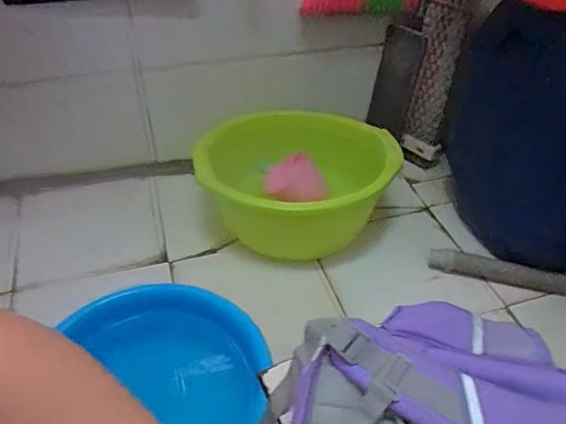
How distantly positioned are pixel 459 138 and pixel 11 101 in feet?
3.40

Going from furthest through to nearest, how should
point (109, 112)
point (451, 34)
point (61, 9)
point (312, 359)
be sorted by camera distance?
point (109, 112), point (451, 34), point (61, 9), point (312, 359)

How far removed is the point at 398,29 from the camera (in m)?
1.17

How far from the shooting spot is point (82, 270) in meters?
1.00

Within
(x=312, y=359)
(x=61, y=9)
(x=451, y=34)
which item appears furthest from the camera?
(x=451, y=34)

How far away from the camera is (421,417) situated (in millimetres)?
440

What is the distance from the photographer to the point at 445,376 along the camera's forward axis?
18.14 inches

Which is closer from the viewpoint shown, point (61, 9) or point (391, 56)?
point (61, 9)

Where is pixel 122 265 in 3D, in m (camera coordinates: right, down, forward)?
(-0.329, 0.110, 1.014)

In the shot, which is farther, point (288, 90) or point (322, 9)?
point (288, 90)

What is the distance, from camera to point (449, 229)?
116.3cm

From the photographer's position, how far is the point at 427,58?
1.12 meters

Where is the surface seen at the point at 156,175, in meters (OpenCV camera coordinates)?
(-0.307, -0.087, 1.197)

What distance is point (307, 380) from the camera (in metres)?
0.49

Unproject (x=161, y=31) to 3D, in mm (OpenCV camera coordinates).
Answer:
(-256, -379, 1041)

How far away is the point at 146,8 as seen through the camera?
95.3 centimetres

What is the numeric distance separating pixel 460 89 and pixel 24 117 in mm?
1012

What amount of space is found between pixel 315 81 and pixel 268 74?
0.13m

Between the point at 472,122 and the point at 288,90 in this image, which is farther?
the point at 288,90

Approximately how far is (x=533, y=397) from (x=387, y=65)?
91.3 cm

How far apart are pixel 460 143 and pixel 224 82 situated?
1.954 feet

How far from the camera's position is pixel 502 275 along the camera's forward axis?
95.7 centimetres

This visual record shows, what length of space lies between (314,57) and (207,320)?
0.74 m
